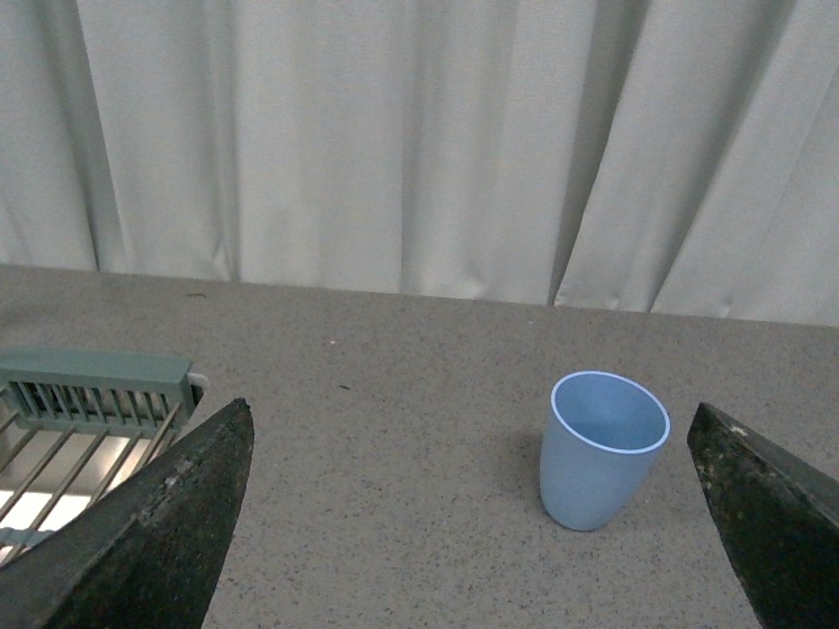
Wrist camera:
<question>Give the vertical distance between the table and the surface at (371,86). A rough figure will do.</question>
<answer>10 inches</answer>
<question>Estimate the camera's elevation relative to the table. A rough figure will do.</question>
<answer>13 inches</answer>
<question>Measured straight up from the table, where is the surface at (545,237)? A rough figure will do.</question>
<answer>4 inches</answer>
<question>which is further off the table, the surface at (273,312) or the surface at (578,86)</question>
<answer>the surface at (578,86)</answer>
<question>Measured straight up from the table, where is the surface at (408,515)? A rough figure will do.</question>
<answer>0 inches</answer>
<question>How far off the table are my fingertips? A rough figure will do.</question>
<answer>11 inches</answer>
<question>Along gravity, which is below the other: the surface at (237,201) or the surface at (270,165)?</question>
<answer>the surface at (237,201)</answer>
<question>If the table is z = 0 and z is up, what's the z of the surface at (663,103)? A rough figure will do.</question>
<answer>10 inches</answer>
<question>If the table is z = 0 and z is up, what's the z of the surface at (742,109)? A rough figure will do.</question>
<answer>10 inches</answer>
